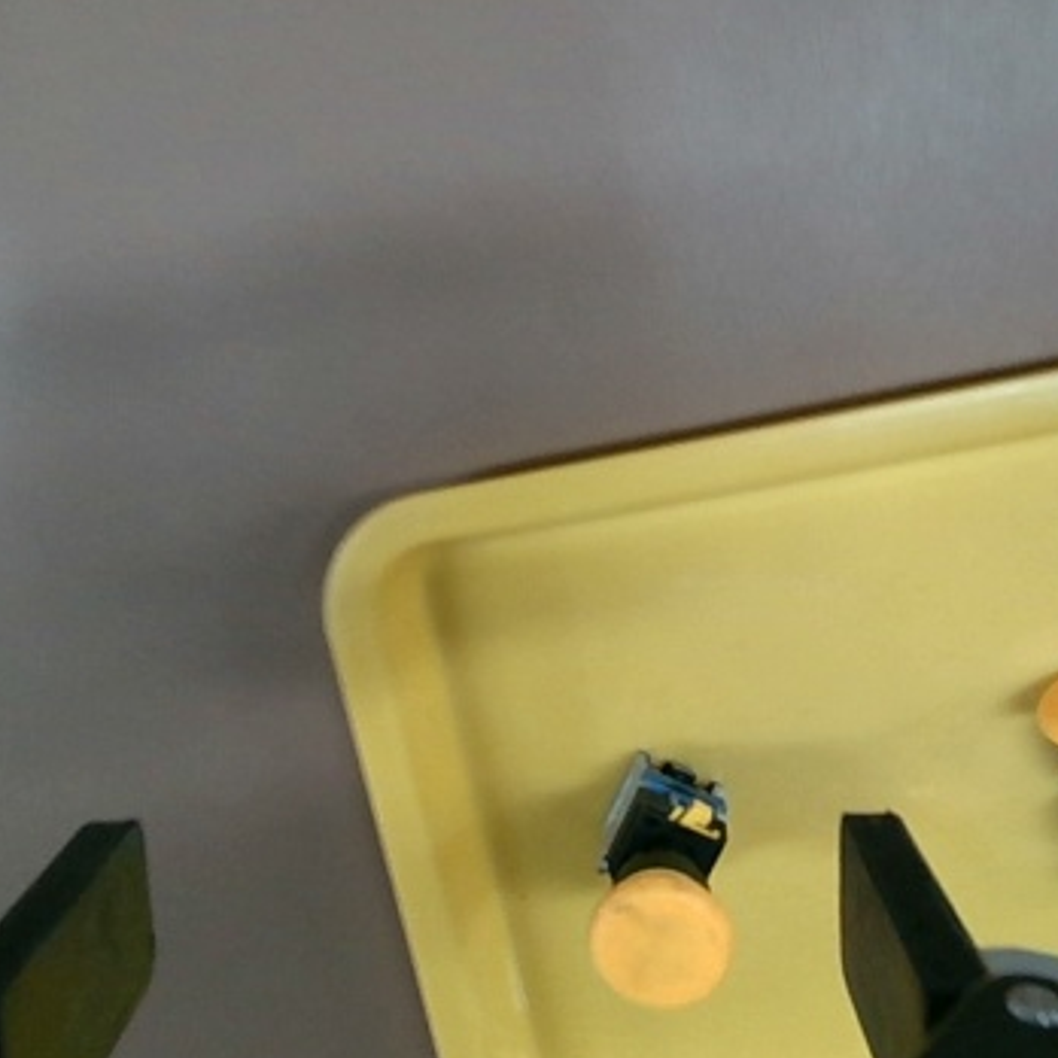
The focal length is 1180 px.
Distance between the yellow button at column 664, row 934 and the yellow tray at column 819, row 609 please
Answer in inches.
4.3
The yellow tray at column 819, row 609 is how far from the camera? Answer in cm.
36.8
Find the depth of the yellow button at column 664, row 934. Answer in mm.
309
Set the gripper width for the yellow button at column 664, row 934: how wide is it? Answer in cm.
3.8
